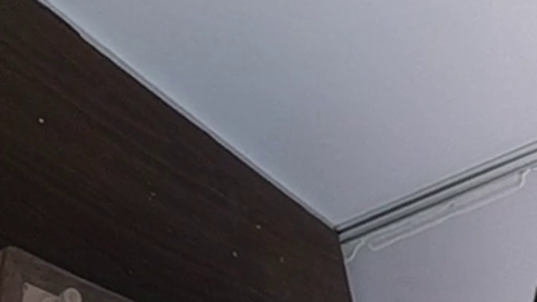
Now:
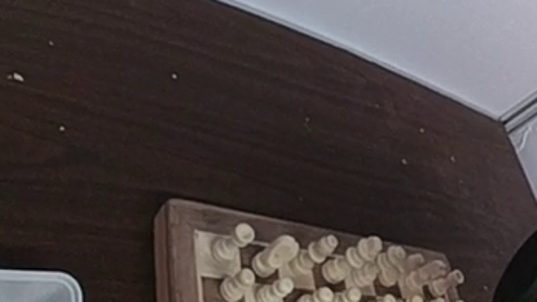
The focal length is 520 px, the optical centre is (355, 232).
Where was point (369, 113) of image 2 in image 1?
[213, 200]
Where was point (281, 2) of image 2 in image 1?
[160, 71]
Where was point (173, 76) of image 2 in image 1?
[40, 120]
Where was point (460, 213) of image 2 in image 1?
out of view
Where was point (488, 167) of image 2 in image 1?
[315, 273]
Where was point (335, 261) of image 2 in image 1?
out of view
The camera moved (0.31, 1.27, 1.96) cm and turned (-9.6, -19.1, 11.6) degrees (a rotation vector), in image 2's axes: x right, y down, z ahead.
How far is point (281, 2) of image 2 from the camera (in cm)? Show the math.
Match in image 1: (160, 71)
Lens distortion: too large to triangulate
Depth ≈ 56.7 cm
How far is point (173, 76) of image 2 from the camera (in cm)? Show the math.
Match in image 1: (40, 120)
Lens distortion: too large to triangulate
Depth ≈ 41.4 cm
